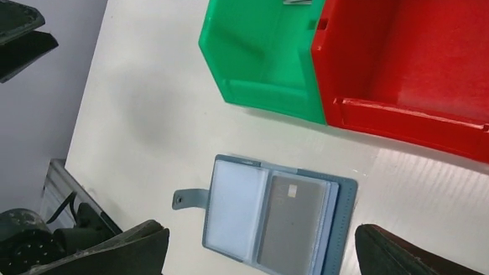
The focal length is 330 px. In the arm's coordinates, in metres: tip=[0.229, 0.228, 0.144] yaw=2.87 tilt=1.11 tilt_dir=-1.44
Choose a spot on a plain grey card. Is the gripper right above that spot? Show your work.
Plain grey card: at (290, 226)
Spot straight below the gripper: (373, 224)
Offset right in the image ≈ -0.071 m
Offset up in the image ≈ -0.003 m
Image right, in the arm's axes = (cos(yaw), sin(yaw)) = (cos(2.87), sin(2.87)) = (-0.963, 0.268)
Image up, in the arm's axes = (-sin(yaw), cos(yaw)) = (-0.268, -0.963)
Move = offset right * image right + offset up * image up = -0.071 * (-0.963, 0.268) + (-0.003) * (-0.268, -0.963) = (0.069, -0.016) m
Goal = tip + move = (0.229, 0.228) + (0.069, -0.016) = (0.298, 0.212) m
Length of the move = sqrt(0.069^2 + (-0.016)^2) = 0.071 m
Lined up (within 0.02 m)? 0.071 >= 0.02, so no
